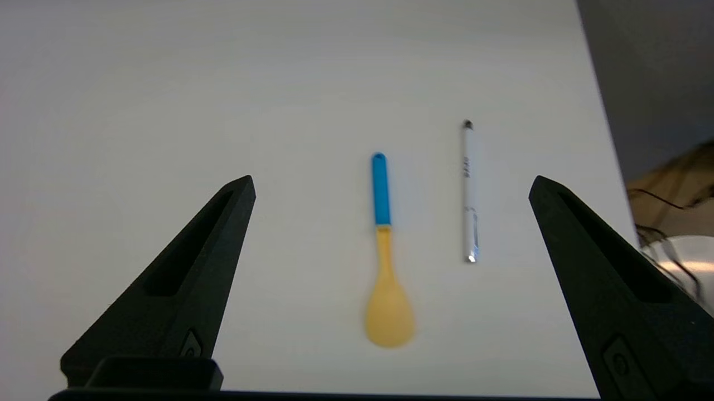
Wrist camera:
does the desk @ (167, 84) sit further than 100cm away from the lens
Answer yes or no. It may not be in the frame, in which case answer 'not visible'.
No.
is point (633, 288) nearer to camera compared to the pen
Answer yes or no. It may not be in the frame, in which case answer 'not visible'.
Yes.
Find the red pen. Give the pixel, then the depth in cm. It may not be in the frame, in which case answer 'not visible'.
not visible
